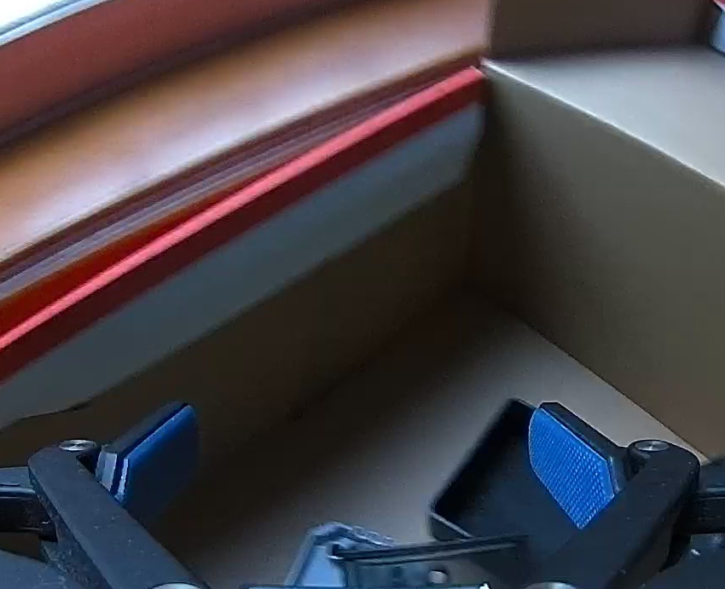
Operator: The spot at x=473, y=225 or the spot at x=656, y=535: which one is nearer the camera?
Robot: The spot at x=656, y=535.
Operator: I want to know how far the spot at x=46, y=468 is from the camera. In cm, please. No need to be exact. Say it as you would aloud.
Robot: Nine centimetres.
Operator: Camera-to-spot at x=599, y=159 range? In cm, please. No need to be exact. Say it as you would aloud.
Robot: Twenty-two centimetres.
Operator: How far is the spot at x=712, y=361 from where the picture was taken? In cm, please. No need to be exact. Say it as you would aloud.
Robot: Twenty-two centimetres.
Operator: what depth is the spot at x=712, y=429 at
In cm, please. No need to be exact. Say it as you would aloud.
Robot: Twenty-three centimetres.
Operator: What's the camera depth reading for the spot at x=693, y=352? In cm, please. No need to be exact. Say it as you would aloud.
Robot: Twenty-three centimetres.
